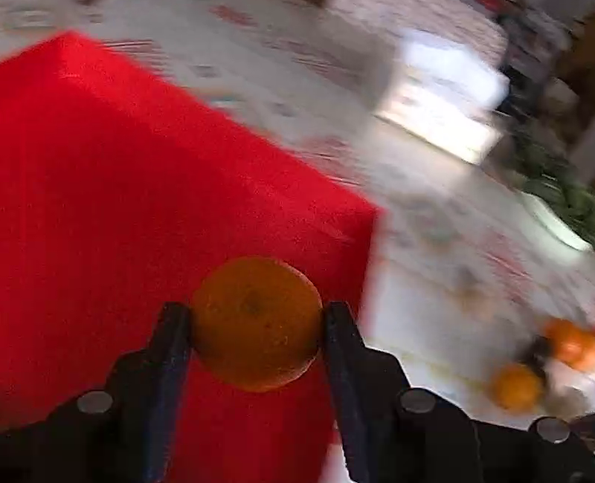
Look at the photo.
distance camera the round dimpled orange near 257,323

roughly 0.116 m

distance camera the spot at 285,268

roughly 0.126 m

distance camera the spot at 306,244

roughly 0.274 m

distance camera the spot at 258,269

roughly 0.124 m

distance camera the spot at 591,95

roughly 2.993 m

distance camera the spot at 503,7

roughly 2.543 m

